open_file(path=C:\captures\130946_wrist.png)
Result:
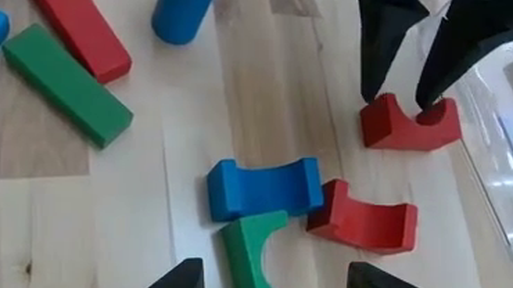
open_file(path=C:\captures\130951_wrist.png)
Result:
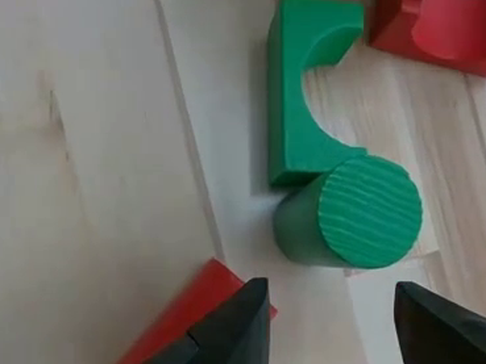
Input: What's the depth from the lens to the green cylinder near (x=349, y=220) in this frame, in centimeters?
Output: About 10.9 centimeters.
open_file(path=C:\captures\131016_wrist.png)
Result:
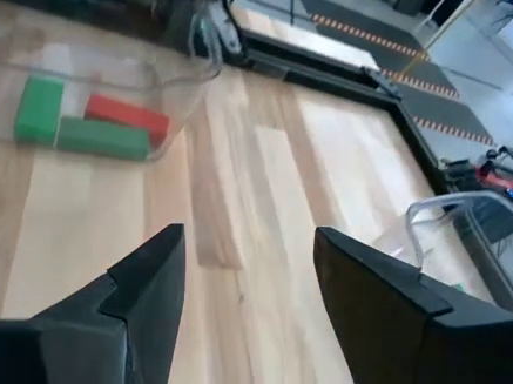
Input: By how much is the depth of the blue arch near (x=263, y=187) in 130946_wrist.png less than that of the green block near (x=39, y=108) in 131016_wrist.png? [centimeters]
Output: 4.1 centimeters.
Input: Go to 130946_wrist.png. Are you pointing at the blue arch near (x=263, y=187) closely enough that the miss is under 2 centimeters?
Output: No.
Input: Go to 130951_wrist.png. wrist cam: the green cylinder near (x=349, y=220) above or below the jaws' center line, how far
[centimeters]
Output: Up: 1.8 centimeters.
